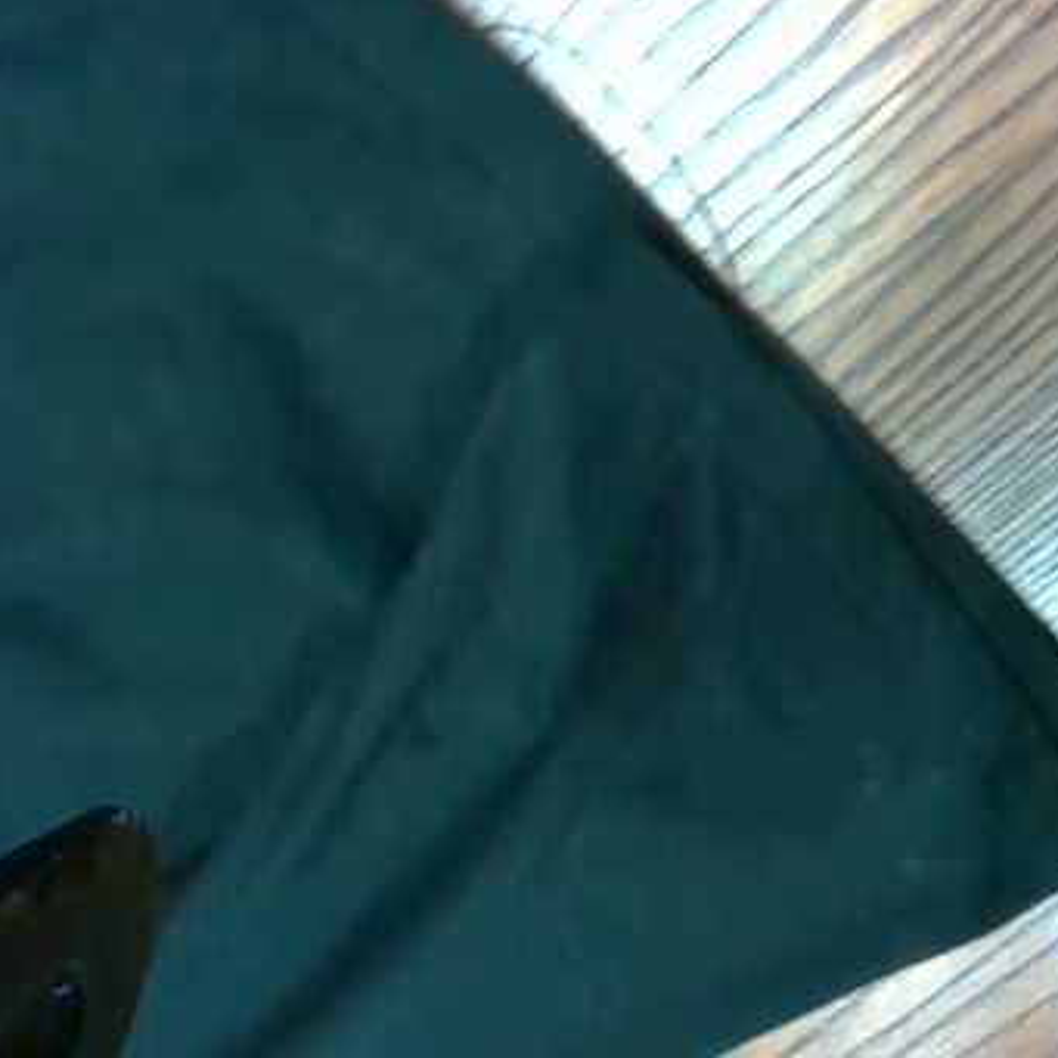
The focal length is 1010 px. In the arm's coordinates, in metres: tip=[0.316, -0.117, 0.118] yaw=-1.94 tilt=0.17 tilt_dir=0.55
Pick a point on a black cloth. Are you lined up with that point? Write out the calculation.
Black cloth: pixel (249, 488)
Where the gripper would land: (708, 477)
Gap right in the picture: about -0.103 m
Gap up in the picture: about -0.008 m
Picture right, in the arm's axes = (cos(yaw), sin(yaw)) = (cos(-1.94), sin(-1.94)) = (-0.361, -0.933)
Picture up, in the arm's axes = (-sin(yaw), cos(yaw)) = (0.933, -0.361)
Move = gap right * picture right + gap up * picture up = -0.103 * (-0.361, -0.933) + (-0.008) * (0.933, -0.361) = (0.030, 0.099) m
Goal = tip + move = (0.316, -0.117) + (0.030, 0.099) = (0.346, -0.018) m
Distance to move = sqrt(0.030^2 + 0.099^2) = 0.103 m
Lined up (within 0.02 m)? 0.103 >= 0.02, so no
